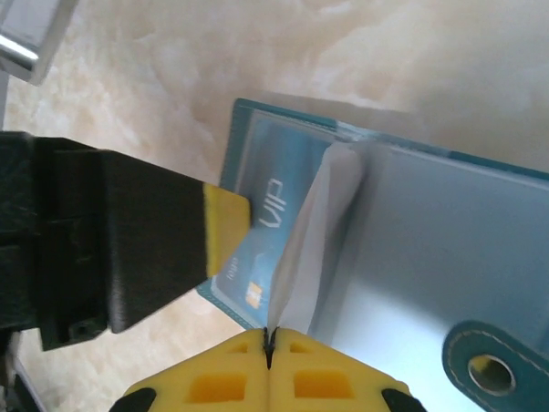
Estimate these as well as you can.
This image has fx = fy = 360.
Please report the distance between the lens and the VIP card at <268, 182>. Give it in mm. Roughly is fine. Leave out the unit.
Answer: 157
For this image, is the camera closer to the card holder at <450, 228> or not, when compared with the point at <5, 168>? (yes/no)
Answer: no
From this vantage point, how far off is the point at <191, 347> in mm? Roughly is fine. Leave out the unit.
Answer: 201
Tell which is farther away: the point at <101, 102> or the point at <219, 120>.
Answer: point at <101, 102>
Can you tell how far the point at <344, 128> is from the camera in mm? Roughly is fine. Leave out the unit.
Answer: 144
